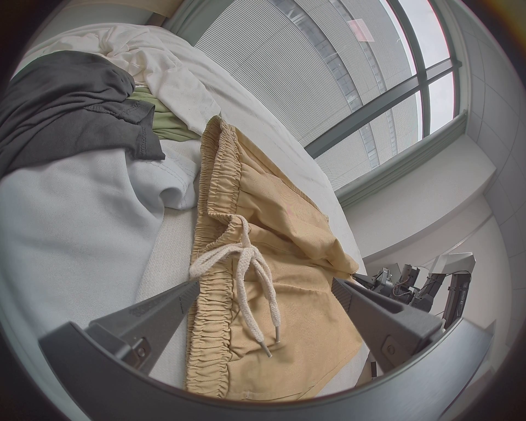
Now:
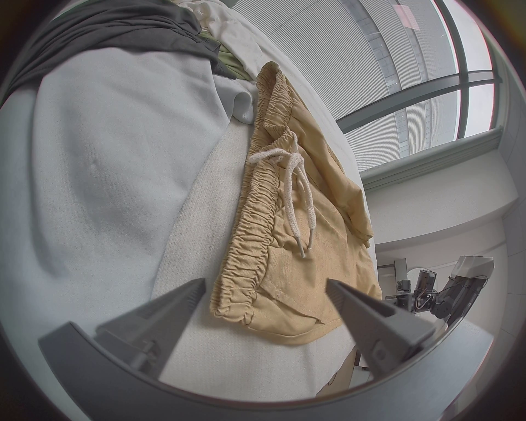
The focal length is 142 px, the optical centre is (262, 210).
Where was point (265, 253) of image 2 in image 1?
[225, 372]
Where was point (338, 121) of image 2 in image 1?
[307, 147]
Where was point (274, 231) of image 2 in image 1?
[232, 346]
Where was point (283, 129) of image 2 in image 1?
[229, 218]
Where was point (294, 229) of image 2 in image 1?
[256, 334]
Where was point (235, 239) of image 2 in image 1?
[190, 370]
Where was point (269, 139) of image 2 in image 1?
[218, 224]
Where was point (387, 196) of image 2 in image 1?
[366, 208]
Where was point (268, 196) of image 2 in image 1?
[220, 309]
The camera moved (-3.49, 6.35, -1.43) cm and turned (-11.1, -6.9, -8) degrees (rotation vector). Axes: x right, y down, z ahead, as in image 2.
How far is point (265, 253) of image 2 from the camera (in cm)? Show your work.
Match in image 1: (225, 372)
Lens distortion: too large to triangulate
Depth by eye ≈ 10.0 cm
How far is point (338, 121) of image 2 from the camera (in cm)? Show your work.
Match in image 1: (307, 147)
Lens distortion: too large to triangulate
Depth by eye ≈ 116.0 cm
